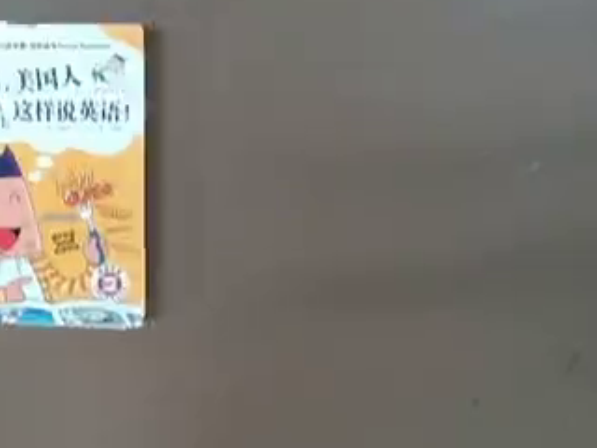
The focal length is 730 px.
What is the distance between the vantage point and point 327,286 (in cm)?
61.8

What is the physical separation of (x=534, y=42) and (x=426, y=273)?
0.653 ft

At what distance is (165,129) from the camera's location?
57.4 centimetres

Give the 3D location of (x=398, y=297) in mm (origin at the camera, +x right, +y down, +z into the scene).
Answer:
(82, 63, 628)

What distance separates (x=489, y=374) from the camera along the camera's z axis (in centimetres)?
65.3

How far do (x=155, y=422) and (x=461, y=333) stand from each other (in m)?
0.276

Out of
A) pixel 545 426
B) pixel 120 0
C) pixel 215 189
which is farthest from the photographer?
pixel 545 426

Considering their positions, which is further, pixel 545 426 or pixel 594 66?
pixel 545 426

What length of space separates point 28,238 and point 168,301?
128 millimetres

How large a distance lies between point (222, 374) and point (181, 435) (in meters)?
0.069

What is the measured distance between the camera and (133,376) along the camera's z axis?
2.006ft

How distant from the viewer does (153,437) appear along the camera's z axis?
625 mm

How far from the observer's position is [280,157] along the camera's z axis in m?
0.591

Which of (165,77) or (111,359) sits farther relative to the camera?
(111,359)

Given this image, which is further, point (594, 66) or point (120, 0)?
point (594, 66)

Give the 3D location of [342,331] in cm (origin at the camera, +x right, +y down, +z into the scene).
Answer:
(3.6, 9.2, 62.8)

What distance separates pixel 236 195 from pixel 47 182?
0.495 feet

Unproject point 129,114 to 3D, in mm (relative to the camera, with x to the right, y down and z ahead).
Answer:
(-129, -83, 543)

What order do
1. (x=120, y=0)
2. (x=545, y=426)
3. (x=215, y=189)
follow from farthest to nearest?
(x=545, y=426) > (x=215, y=189) > (x=120, y=0)

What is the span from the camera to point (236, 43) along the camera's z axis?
0.569 meters

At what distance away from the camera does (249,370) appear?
0.624 meters

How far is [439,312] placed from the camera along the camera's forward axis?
636 mm

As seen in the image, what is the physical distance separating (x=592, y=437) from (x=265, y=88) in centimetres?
42.4
